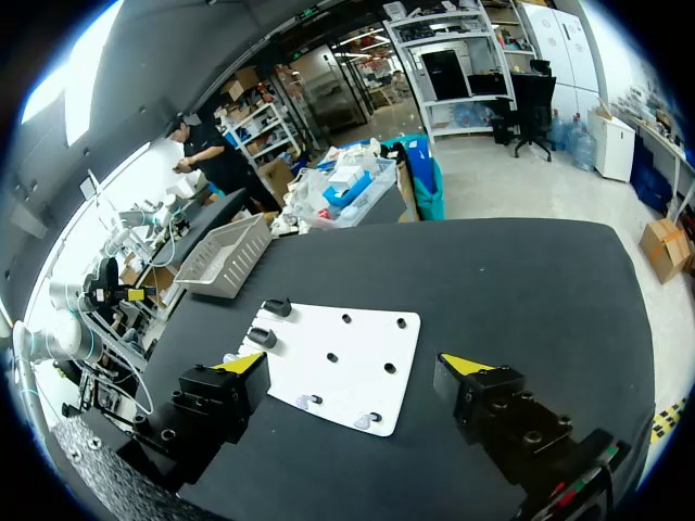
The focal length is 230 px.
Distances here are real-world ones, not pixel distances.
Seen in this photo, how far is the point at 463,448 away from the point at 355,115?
568.7cm

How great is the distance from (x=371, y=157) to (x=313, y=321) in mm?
734

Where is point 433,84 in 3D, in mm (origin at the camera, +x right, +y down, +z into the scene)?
(941, -2181, 1851)

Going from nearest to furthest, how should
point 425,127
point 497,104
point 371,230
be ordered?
point 371,230
point 497,104
point 425,127

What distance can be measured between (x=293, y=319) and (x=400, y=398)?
217 mm

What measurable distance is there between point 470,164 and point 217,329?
7.878ft

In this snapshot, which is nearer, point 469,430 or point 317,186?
point 469,430

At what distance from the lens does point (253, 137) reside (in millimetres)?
3133

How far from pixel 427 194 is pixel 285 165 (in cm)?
231.1

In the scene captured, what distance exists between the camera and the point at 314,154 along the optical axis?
10.821ft

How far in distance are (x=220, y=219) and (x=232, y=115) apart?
2927 mm

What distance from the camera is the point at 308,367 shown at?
11.62 inches

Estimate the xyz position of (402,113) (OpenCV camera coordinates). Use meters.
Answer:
(1.011, -3.227, 3.746)

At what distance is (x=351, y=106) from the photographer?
425.5 centimetres

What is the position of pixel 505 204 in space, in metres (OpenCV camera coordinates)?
(1.141, -0.507, 1.378)

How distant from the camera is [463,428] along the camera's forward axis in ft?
0.21

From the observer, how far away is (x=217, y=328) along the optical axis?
1.500 ft

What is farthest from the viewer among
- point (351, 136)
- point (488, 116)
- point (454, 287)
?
point (351, 136)

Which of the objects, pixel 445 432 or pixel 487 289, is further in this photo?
pixel 487 289

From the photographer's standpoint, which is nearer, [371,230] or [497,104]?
[371,230]

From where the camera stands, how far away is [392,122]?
3718 mm

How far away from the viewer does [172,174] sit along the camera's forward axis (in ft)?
10.57

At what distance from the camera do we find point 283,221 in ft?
3.31
